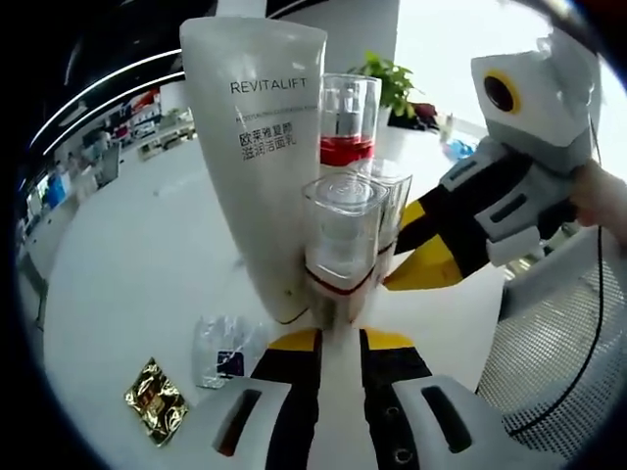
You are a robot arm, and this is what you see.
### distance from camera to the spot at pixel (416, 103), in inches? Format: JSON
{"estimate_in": 40.8}

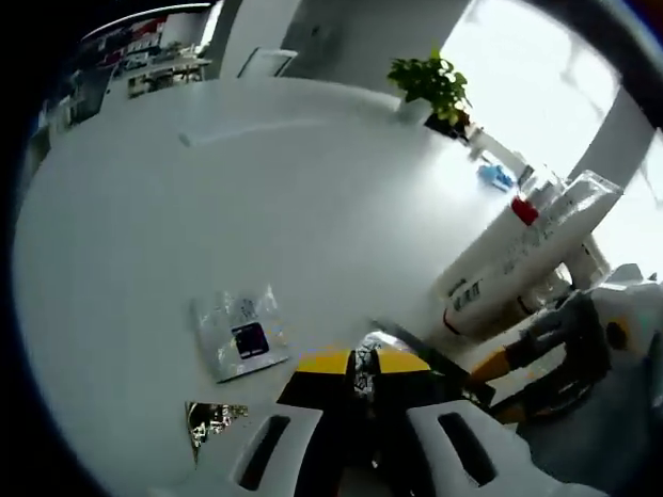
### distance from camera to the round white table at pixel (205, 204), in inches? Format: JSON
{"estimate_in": 8.2}

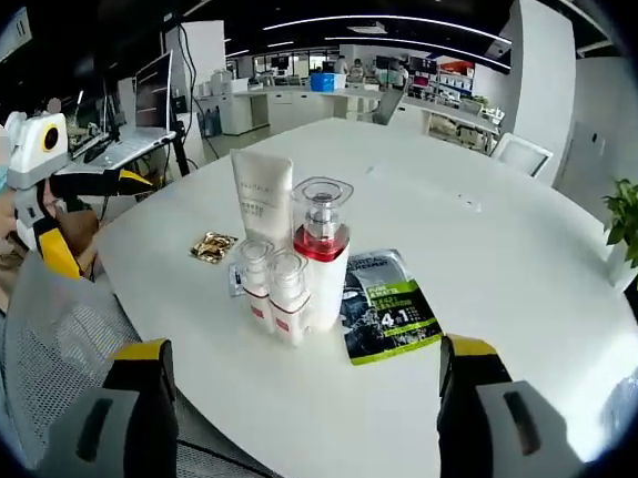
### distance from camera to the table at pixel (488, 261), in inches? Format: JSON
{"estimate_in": 12.8}

